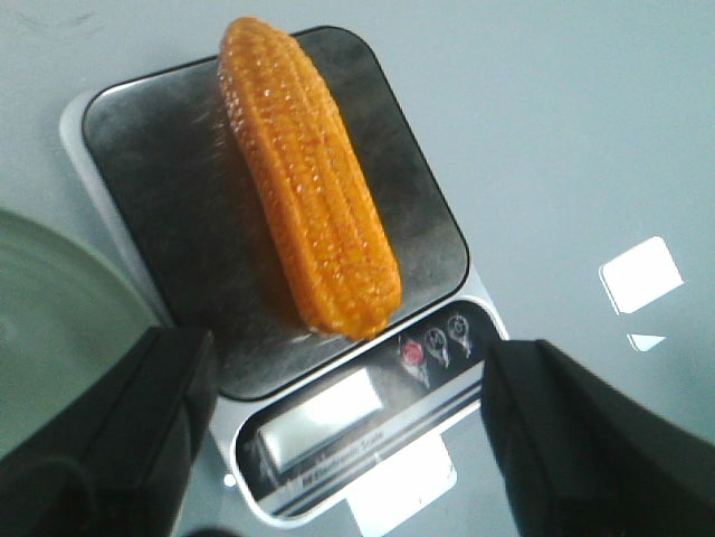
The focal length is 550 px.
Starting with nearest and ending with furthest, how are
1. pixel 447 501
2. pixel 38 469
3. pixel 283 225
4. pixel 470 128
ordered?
pixel 38 469, pixel 283 225, pixel 447 501, pixel 470 128

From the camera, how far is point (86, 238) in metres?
0.240

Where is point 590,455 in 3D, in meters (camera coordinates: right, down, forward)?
(0.033, 0.031, 0.080)

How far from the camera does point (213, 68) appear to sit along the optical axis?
236mm

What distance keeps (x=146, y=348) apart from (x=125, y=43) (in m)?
0.210

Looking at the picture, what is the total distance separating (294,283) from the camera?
0.689 feet

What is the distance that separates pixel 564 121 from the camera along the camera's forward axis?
35.3 cm

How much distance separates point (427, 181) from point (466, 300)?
63mm

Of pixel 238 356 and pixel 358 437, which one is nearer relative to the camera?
pixel 238 356

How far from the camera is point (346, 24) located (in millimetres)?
311

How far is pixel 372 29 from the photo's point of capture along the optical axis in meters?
0.316

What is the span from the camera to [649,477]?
0.228ft

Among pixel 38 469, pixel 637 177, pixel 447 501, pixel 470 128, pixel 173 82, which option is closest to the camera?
pixel 38 469

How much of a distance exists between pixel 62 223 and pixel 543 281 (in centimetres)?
25.4

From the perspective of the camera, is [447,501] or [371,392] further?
[447,501]

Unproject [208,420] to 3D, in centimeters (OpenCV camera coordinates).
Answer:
(-2.9, 3.4, 10.7)

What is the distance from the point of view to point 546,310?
0.321m

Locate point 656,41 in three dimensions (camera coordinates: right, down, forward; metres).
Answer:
(0.215, -0.145, 0.398)

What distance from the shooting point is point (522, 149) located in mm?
337

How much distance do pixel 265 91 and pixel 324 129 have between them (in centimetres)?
2.6

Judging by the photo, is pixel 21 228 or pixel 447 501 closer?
pixel 21 228

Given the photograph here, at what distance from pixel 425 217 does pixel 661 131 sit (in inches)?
8.87

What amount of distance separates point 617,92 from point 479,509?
0.279 meters
